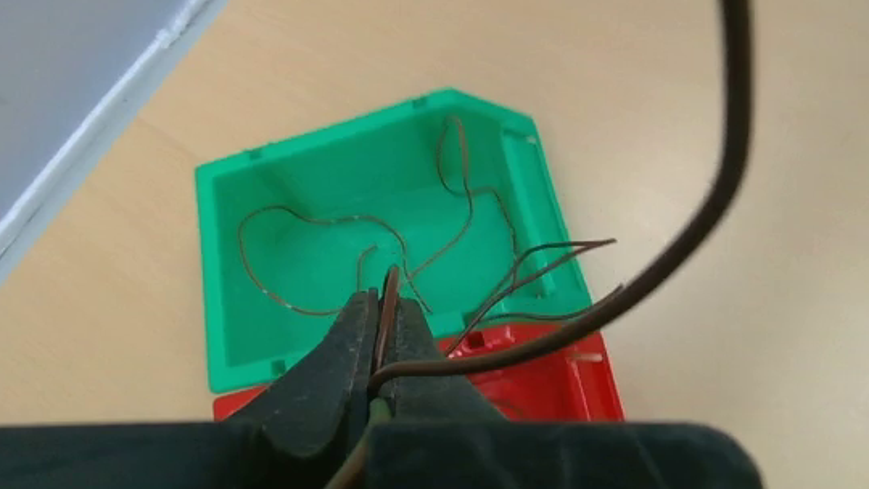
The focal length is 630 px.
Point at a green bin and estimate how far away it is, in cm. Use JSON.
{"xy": [221, 309], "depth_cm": 29.7}
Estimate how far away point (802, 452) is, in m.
0.294
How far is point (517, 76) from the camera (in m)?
0.393
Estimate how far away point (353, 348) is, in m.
0.106
